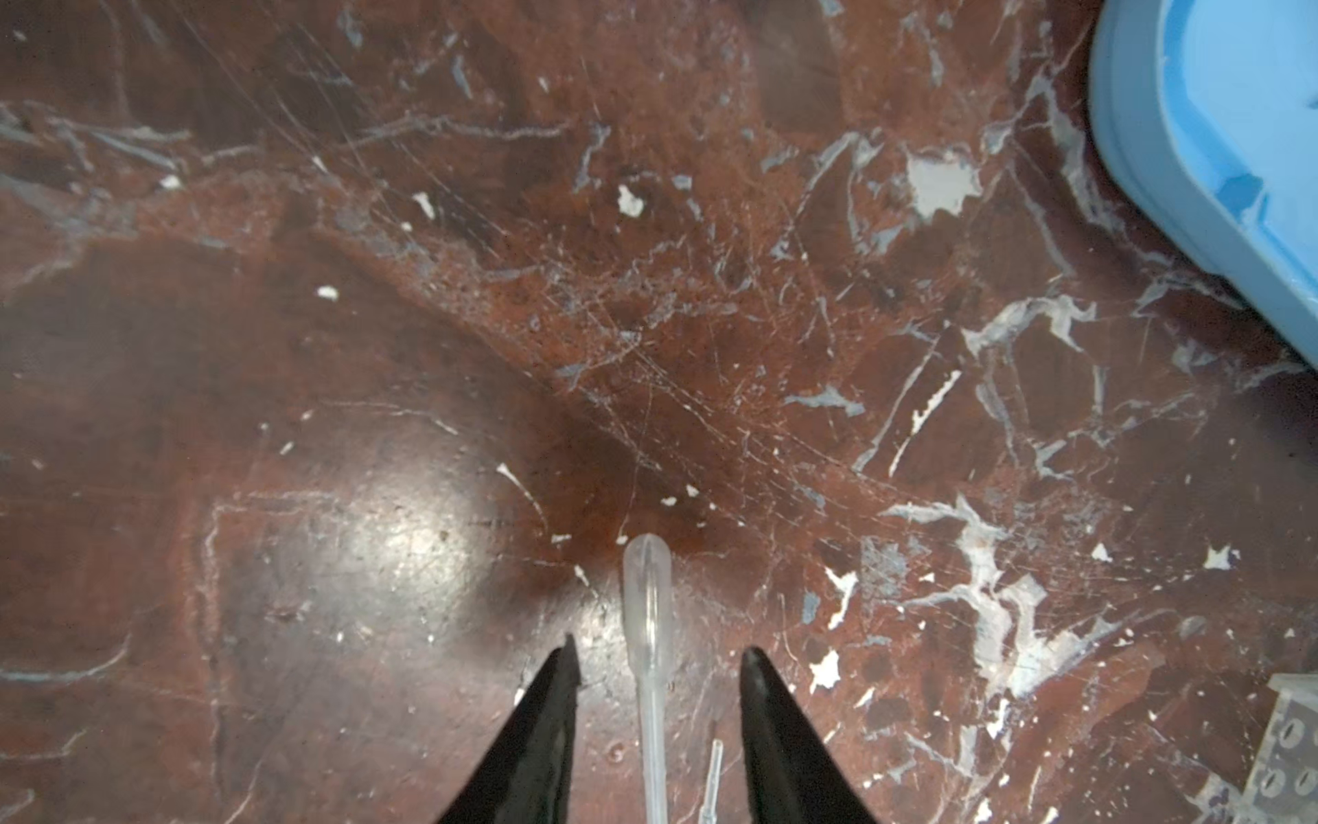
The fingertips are 0.9in off the table.
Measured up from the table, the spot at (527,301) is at 0.0in.
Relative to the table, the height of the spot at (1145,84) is 0.6in.
